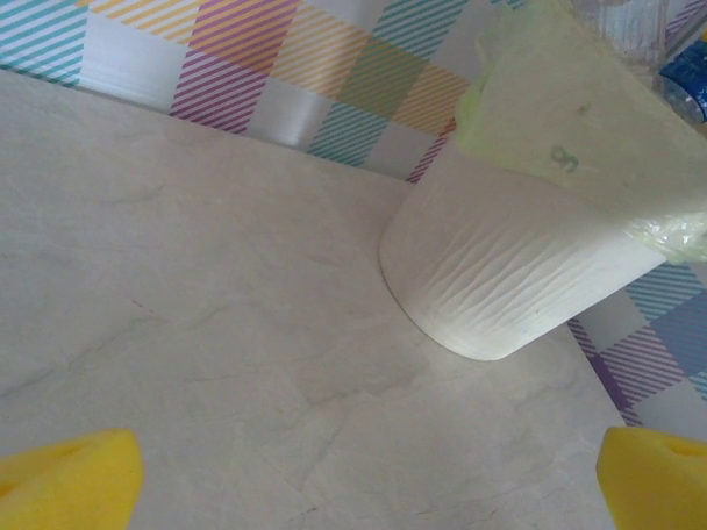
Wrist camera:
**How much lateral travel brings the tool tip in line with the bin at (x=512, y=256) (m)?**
right by 0.130

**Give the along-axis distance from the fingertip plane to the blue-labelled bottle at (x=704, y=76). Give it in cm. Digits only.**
33.1

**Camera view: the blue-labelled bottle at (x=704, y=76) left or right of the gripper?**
right

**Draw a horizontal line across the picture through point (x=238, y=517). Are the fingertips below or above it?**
above

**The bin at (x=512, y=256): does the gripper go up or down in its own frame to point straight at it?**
down

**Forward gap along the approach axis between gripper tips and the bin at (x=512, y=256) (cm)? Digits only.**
30.5

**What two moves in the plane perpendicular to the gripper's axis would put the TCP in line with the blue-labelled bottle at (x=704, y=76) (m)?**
right by 0.273, up by 0.061

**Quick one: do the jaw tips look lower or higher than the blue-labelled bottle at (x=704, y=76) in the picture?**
lower

